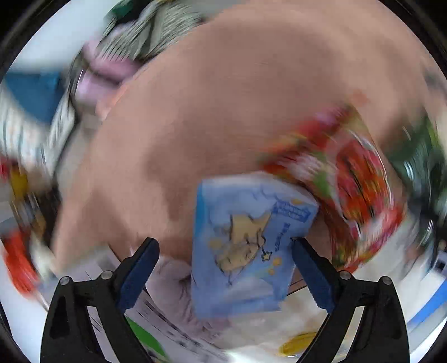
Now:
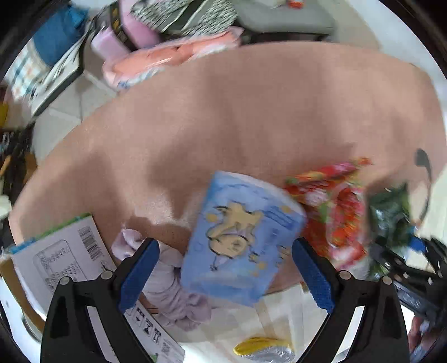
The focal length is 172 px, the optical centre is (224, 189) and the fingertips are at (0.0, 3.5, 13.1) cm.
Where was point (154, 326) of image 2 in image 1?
[192, 337]
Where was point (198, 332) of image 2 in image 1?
[236, 336]
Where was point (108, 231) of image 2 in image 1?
[123, 255]
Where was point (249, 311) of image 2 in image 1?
[278, 313]
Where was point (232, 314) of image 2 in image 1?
[263, 316]
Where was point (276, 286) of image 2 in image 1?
[299, 281]
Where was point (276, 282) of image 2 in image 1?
[298, 276]
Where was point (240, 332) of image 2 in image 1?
[282, 332]
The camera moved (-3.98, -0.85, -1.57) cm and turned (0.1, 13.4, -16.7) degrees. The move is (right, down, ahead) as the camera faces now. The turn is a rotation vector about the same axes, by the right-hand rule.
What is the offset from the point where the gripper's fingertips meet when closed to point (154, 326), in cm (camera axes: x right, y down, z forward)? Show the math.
Same point in image 1: (192, 337)
Lens distortion: too large to triangulate
Depth by eye: about 14.6 cm
Right of the camera: about -8.5 cm
Down from the camera: about 16.6 cm
Offset = (right, down, depth) - fingertips = (-8.5, 16.6, 14.6) - (0.0, 3.5, 13.1) = (-8.5, 13.1, 1.5) cm
If I closed now, would that point be between the fingertips? no
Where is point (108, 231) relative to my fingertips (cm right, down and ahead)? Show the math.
Same point in image 1: (123, 255)
Lens distortion: too large to triangulate
Depth by eye: about 13.8 cm
Right of the camera: about -11.5 cm
Down from the camera: about 4.2 cm
Offset = (right, down, depth) - fingertips = (-11.5, 4.2, 13.8) - (0.0, 3.5, 13.1) = (-11.5, 0.7, 0.7) cm
If I closed now, would that point be between the fingertips? no
